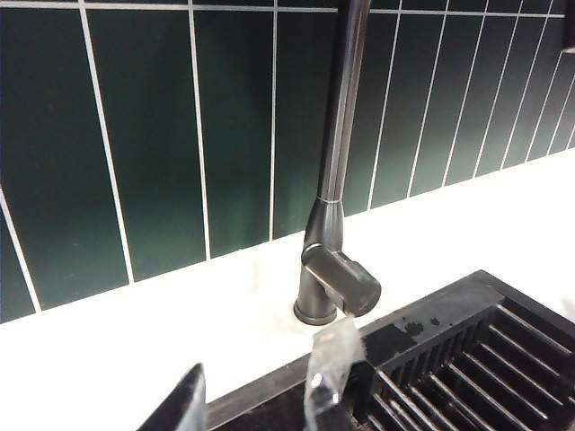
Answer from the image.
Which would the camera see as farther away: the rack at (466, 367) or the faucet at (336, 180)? The rack is the farther one.
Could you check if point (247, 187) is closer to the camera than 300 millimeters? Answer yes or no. no
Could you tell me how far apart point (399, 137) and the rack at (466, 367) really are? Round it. It's about 29 centimeters.
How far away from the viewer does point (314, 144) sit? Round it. Roughly 44 centimeters.
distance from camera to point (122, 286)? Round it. I'd estimate 38 centimeters.
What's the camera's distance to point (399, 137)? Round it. Point (399, 137) sits about 52 centimeters away.
